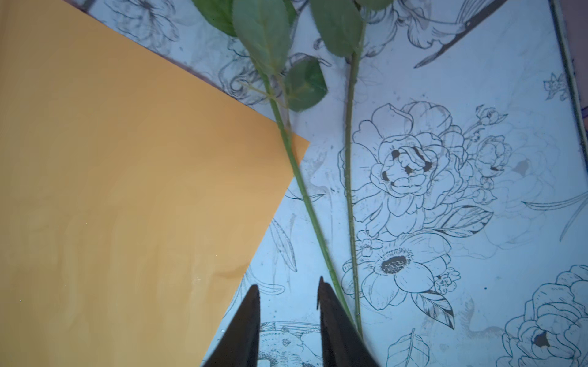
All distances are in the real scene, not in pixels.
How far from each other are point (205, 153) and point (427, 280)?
0.741ft

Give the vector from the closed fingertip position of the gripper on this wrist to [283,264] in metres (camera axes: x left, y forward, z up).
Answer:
(0.004, 0.097, -0.024)

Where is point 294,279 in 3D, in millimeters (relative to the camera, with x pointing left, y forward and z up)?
(-6, 192, -88)

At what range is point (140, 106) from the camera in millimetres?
176

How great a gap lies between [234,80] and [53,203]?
0.648 feet

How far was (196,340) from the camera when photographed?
203mm

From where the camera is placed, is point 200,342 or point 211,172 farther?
point 200,342

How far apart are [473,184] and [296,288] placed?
0.177 metres

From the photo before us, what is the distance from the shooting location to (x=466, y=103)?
168 mm

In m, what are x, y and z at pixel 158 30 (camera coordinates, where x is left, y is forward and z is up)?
(0.107, 0.169, 0.114)

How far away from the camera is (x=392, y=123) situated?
17.2cm

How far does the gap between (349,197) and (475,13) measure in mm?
164

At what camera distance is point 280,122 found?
0.566 ft

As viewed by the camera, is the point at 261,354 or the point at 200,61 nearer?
the point at 200,61

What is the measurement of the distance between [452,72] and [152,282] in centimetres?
31.4

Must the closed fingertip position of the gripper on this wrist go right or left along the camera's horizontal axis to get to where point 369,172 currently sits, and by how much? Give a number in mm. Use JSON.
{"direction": "right", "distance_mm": 70}

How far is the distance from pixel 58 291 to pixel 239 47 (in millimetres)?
276

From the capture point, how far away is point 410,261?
18.6 centimetres

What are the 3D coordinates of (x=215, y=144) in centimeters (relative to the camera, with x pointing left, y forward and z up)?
(6.3, 17.8, 2.7)

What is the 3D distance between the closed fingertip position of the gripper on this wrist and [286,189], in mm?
97

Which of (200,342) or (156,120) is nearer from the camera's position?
(156,120)

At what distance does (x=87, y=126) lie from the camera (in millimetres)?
180

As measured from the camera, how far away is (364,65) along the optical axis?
167 millimetres

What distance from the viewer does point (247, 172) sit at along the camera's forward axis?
0.592 ft

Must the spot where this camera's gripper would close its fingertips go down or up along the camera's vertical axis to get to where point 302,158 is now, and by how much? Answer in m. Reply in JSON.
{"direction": "up", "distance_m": 0.067}
